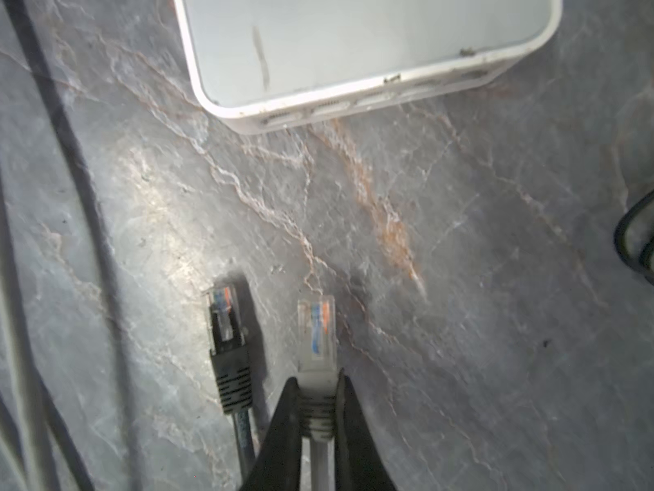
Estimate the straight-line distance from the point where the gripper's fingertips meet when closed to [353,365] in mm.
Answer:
23

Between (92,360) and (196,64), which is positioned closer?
(196,64)

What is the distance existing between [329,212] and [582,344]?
11.0 cm

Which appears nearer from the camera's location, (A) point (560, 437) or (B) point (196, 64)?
(B) point (196, 64)

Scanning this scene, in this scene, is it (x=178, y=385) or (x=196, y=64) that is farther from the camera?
(x=178, y=385)

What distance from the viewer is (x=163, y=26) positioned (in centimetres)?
9.3

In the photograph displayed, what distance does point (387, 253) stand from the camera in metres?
0.11

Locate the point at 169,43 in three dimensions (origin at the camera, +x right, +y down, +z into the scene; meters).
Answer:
(-0.056, -0.067, 0.093)

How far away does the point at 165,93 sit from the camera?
3.77 inches

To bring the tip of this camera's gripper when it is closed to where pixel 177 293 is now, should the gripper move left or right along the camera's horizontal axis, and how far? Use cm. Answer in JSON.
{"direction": "left", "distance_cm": 5.3}

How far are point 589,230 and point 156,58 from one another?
6.67 inches

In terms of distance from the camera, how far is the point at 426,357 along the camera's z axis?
0.11 m

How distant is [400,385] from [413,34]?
4.47 inches

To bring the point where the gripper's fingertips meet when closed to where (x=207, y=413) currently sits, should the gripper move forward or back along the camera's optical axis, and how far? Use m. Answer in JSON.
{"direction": "forward", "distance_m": 0.018}

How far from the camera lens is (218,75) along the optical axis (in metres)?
0.08

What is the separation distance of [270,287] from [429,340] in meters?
0.07

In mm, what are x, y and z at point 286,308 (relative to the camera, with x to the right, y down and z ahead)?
(-16, 23, 108)

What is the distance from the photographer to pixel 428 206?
0.10m

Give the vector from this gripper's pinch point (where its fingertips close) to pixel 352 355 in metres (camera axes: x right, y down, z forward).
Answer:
(0.015, -0.006, 0.016)

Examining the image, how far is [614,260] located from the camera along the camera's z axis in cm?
10.9

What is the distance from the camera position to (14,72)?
9.3 cm

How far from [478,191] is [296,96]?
0.07m

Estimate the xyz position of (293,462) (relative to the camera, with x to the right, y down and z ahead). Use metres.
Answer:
(-0.007, 0.044, 0.062)

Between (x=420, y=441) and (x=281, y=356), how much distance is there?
0.216ft

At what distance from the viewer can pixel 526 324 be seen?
4.39 inches
